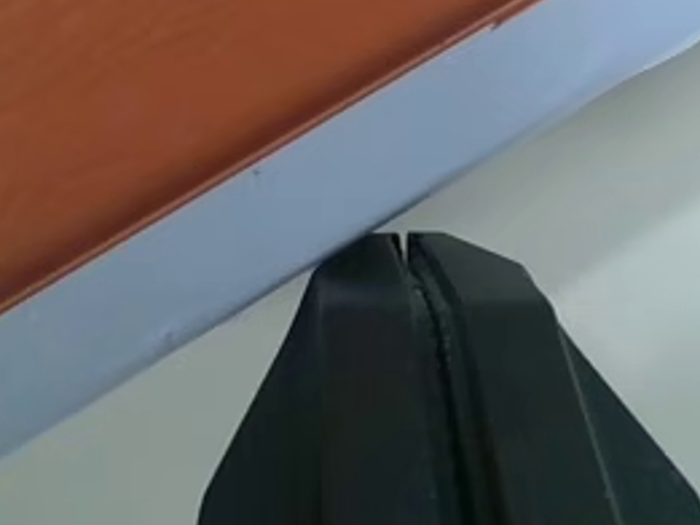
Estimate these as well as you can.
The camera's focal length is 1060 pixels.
Estimate depth: the spot at pixel (148, 154).
Answer:
3.6 inches
How far are the spot at pixel (379, 108) and the spot at pixel (148, 154) from each other?
Answer:
0.8 inches
what is distance of the spot at pixel (508, 30) to the camera
Answer:
3.4 inches
